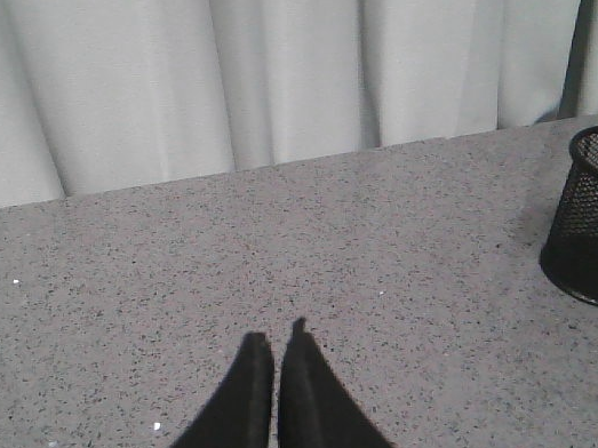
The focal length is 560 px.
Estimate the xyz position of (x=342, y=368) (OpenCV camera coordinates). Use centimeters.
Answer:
(2.6, 8.8, 34.9)

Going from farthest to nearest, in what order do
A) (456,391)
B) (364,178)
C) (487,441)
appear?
(364,178) → (456,391) → (487,441)

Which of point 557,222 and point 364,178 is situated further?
point 364,178

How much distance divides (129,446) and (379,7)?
40.8cm

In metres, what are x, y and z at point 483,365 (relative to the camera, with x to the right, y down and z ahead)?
(0.112, 0.086, 0.351)

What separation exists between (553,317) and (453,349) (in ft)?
0.249

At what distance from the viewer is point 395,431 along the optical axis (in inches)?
12.42

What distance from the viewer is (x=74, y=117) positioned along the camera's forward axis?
0.493 m

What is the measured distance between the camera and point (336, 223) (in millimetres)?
469

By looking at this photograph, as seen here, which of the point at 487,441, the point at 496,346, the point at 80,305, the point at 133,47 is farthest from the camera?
the point at 133,47

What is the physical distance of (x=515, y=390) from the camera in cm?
33.7

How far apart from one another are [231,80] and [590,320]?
34.4 centimetres

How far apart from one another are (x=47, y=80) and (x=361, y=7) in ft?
0.935

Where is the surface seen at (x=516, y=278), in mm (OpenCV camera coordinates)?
(156, 39, 414)

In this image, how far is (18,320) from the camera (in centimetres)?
38.1

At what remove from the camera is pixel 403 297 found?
0.399 m

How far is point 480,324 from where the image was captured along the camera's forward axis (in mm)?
379

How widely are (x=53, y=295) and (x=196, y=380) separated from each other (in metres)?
0.135

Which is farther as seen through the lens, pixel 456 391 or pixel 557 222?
pixel 557 222

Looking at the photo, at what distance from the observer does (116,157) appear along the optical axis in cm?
51.5

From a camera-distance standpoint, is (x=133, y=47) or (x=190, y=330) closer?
(x=190, y=330)

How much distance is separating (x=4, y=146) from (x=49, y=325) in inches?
6.88

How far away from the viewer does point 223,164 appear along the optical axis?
53.2 cm
